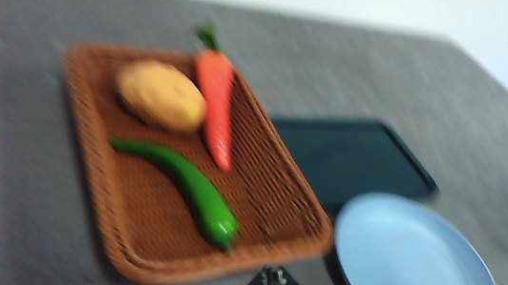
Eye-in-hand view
Operator: Hey, how wide's the yellow-tan potato, in cm? No need to be exact.
Robot: 10 centimetres.
Operator: Need the closer of the yellow-tan potato and the brown wicker basket to the camera.
Robot: The brown wicker basket.
Operator: camera to the green pepper distance pls
Give it in cm. No need to be exact.
Robot: 41 centimetres.
Operator: Not the pixel distance, the real one: how far is the green pepper seen at (185, 184) from the carrot seen at (216, 98), in cm? No need to be exact.
Robot: 12 centimetres.
